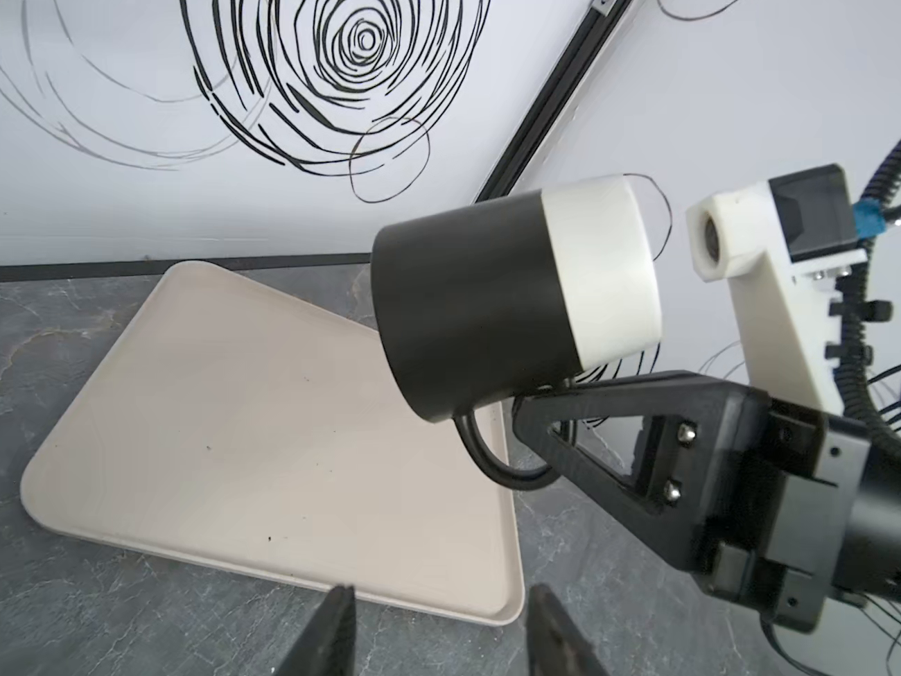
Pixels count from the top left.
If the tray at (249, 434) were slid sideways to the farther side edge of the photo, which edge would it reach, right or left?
right
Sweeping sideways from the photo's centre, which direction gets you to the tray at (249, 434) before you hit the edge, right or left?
left
